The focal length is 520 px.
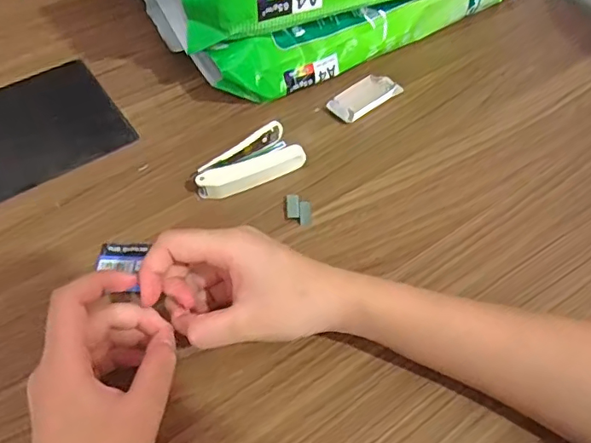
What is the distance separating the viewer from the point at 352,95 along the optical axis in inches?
19.26

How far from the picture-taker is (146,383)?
0.950ft

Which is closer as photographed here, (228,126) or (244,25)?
(244,25)

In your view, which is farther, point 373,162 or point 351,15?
point 351,15

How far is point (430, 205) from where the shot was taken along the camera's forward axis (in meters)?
0.422

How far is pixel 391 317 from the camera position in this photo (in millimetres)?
301

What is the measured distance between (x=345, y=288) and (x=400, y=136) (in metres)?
0.208

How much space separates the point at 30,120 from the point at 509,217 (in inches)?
17.54

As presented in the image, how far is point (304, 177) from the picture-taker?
0.441 meters

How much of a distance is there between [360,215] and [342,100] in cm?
13.0

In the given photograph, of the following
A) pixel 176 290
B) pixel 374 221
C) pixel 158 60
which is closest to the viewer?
pixel 176 290

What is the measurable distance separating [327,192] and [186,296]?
15.7 cm

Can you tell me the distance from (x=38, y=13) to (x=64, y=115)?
16.3 cm

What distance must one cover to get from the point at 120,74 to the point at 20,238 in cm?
20.0

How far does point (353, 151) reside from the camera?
461 mm

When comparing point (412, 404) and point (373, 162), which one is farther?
point (373, 162)

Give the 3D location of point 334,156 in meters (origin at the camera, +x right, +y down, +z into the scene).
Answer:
(0.035, -0.058, 0.457)

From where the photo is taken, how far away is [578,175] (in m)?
0.435

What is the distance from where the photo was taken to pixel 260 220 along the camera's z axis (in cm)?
41.8

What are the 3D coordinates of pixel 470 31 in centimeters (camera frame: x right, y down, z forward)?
(19.0, -20.6, 55.3)

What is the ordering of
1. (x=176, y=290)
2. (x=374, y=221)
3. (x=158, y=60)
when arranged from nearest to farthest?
(x=176, y=290), (x=374, y=221), (x=158, y=60)

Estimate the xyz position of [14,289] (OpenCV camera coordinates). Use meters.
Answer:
(-0.201, 0.049, 0.386)

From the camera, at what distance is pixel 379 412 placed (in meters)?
0.326
